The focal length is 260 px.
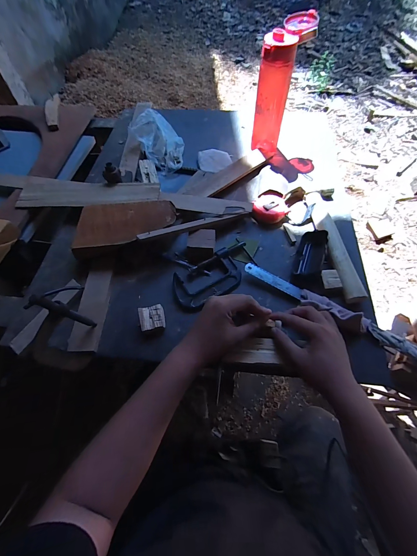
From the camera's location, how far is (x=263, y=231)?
0.55 m

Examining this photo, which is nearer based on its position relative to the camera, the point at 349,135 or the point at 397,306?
the point at 397,306

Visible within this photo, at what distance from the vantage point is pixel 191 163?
67.1 centimetres

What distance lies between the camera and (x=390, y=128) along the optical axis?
6.582 feet

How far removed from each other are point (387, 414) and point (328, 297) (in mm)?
914

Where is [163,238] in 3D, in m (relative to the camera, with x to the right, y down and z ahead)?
(-0.094, -0.082, 0.524)

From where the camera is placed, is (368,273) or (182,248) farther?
(368,273)

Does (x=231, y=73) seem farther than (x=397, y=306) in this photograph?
Yes

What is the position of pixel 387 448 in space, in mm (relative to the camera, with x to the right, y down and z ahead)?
(221, 211, 326)

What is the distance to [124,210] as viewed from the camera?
51.2 centimetres

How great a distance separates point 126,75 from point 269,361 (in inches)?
96.96

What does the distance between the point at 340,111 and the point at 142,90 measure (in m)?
1.56

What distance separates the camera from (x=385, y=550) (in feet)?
1.00

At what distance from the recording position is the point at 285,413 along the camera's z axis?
3.335 feet

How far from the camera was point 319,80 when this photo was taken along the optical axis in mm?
2217

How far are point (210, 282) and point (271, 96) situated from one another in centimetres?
45.2

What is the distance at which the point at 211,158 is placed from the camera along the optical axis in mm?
664

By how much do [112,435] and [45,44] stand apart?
216.4 centimetres

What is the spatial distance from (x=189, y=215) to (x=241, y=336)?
1.001ft

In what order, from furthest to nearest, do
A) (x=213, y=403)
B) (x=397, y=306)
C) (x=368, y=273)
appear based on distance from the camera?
1. (x=368, y=273)
2. (x=397, y=306)
3. (x=213, y=403)

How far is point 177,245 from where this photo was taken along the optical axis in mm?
524

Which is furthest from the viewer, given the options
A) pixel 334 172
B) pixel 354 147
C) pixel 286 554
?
pixel 354 147

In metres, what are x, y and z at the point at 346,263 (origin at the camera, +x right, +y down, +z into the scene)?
(0.252, -0.027, 0.475)
